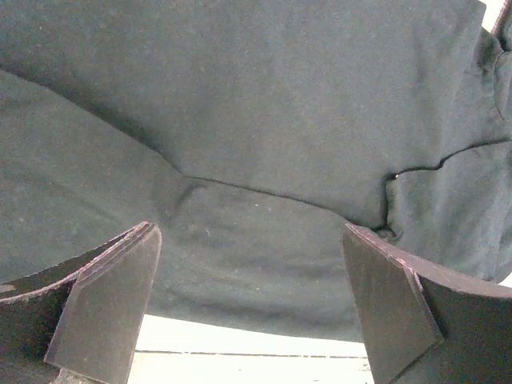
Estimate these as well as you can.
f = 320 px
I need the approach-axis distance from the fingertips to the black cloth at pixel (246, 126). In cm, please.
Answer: 10.9 cm
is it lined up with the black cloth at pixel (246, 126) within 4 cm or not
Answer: yes
